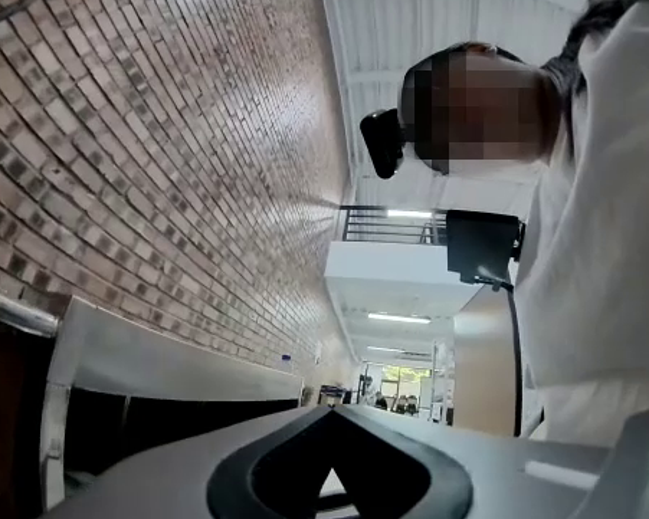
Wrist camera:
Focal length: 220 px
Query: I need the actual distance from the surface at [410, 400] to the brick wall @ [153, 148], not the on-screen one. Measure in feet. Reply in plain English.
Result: The distance from the surface at [410, 400] to the brick wall @ [153, 148] is 18.5 feet.
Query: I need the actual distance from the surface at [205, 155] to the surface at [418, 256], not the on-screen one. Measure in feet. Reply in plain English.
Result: The distance from the surface at [205, 155] to the surface at [418, 256] is 8.5 feet.
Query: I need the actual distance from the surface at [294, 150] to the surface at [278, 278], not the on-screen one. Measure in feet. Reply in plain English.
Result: The distance from the surface at [294, 150] to the surface at [278, 278] is 3.6 feet.
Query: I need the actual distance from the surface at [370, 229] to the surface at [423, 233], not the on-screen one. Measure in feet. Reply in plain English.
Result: The distance from the surface at [370, 229] to the surface at [423, 233] is 2.8 feet.
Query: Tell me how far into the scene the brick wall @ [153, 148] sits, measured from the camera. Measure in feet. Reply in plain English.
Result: The scene depth at the brick wall @ [153, 148] is 2.0 feet.
